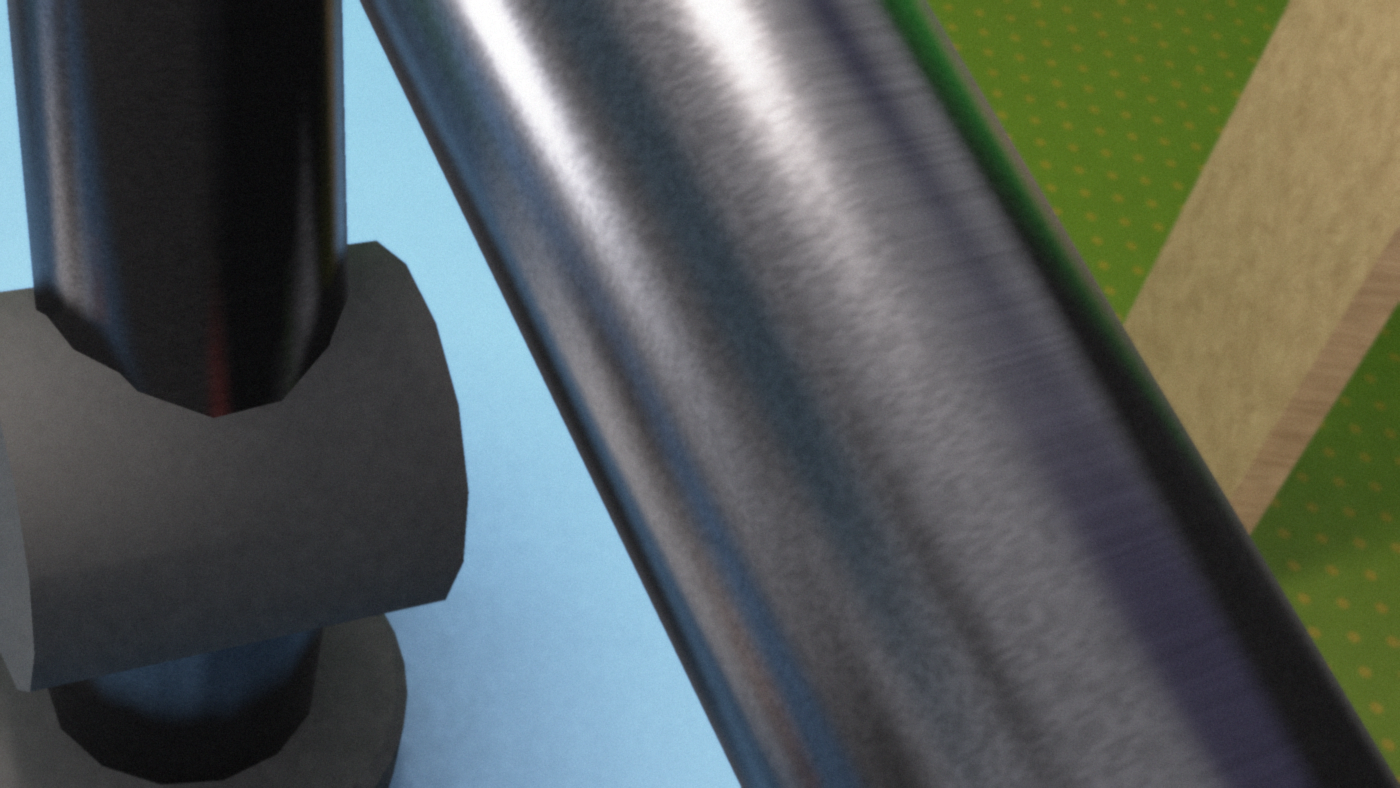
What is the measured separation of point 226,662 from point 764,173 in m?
0.329

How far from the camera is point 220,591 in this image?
517 millimetres

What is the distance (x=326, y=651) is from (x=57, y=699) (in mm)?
83

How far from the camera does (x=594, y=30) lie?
289 mm

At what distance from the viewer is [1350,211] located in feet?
5.337

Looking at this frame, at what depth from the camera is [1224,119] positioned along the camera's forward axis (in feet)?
8.091

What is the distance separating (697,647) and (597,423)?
0.114 ft

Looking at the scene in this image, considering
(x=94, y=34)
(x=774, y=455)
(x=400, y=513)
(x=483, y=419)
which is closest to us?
(x=774, y=455)

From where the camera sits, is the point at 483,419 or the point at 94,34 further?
the point at 483,419

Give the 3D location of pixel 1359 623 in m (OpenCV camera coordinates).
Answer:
(0.615, 0.214, 1.928)

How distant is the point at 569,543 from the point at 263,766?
0.165m

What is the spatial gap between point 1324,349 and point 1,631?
1.293 meters

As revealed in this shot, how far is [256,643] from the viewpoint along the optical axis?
0.560 metres

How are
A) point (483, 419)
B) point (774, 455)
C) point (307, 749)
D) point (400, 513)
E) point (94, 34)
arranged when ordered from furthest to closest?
point (483, 419)
point (307, 749)
point (400, 513)
point (94, 34)
point (774, 455)

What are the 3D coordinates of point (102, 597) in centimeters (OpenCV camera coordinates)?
(-14.5, 4.9, 50.1)

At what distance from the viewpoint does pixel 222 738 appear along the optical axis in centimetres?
58.4

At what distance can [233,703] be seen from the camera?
0.573 metres

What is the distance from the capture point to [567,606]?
2.355ft

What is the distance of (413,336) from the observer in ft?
1.753

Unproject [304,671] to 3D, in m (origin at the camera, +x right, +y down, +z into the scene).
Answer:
(-0.114, 0.080, 0.596)

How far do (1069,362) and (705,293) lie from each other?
0.161 ft

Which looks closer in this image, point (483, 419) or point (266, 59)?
point (266, 59)
